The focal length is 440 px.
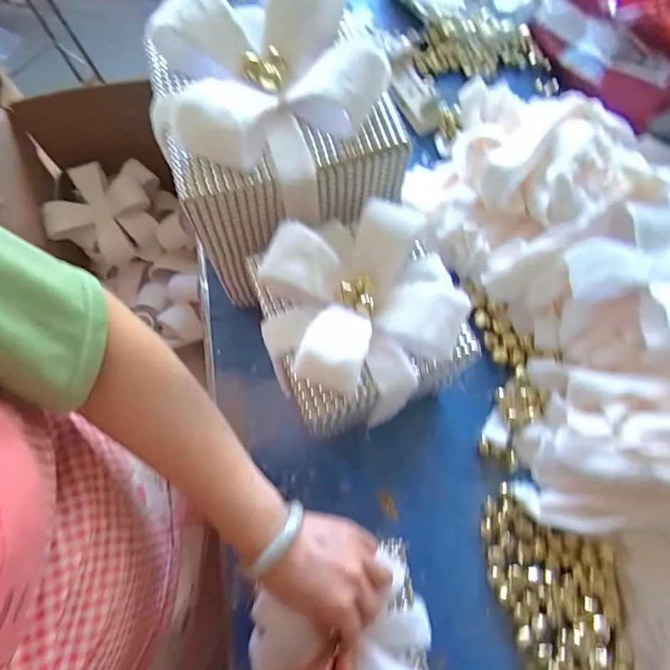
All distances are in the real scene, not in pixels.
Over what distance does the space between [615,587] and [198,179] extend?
0.728 m

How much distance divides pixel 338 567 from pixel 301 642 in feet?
0.409

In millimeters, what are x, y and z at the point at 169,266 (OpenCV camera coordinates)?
(-495, -206, 1310)

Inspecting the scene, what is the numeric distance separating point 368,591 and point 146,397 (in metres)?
0.254

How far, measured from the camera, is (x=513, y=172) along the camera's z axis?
688 millimetres

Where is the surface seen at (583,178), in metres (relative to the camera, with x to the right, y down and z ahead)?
(0.397, -0.250, 0.698)

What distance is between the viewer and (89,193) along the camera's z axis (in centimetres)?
127.4

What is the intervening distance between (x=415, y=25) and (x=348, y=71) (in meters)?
0.721

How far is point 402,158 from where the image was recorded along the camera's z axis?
50.8cm

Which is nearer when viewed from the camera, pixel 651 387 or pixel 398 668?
pixel 398 668

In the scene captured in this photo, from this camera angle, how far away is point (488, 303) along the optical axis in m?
0.706

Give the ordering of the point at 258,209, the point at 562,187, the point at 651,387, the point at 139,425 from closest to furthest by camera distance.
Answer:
the point at 139,425 → the point at 258,209 → the point at 651,387 → the point at 562,187

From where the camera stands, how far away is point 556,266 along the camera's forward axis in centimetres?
64.3

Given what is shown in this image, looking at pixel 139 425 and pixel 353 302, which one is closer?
pixel 139 425

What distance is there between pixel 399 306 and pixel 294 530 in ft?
0.782

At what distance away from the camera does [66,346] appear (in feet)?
0.886

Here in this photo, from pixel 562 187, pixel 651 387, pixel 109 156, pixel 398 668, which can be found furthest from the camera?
pixel 109 156

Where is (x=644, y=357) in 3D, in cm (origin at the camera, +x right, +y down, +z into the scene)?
(43.2, 3.1, 61.1)

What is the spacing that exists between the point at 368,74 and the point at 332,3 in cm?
15.7

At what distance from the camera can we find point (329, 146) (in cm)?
49.6

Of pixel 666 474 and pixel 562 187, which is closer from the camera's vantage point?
pixel 666 474

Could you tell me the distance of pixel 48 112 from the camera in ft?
4.059

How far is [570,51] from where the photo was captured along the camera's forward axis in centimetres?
99.1
